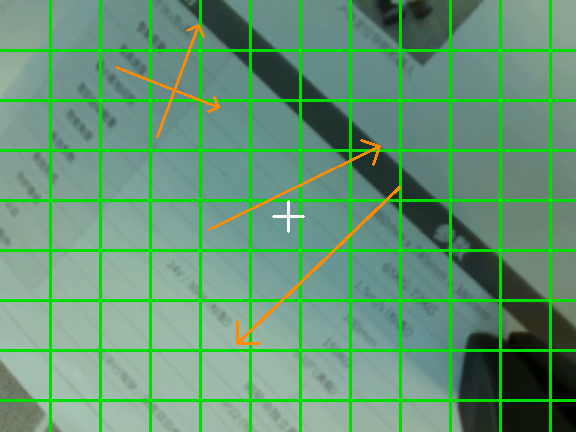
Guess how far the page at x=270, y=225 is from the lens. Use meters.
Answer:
0.135 m
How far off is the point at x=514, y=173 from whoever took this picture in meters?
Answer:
0.127 m
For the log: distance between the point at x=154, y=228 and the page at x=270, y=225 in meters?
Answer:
0.031 m
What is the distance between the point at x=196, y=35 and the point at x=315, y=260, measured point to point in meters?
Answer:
0.065 m
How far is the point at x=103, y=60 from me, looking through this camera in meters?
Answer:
0.146 m
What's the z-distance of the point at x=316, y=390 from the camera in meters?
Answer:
0.135 m
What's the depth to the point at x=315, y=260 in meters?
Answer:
0.135 m
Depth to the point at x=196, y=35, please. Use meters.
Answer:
0.141 m
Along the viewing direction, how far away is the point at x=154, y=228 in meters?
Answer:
0.141 m
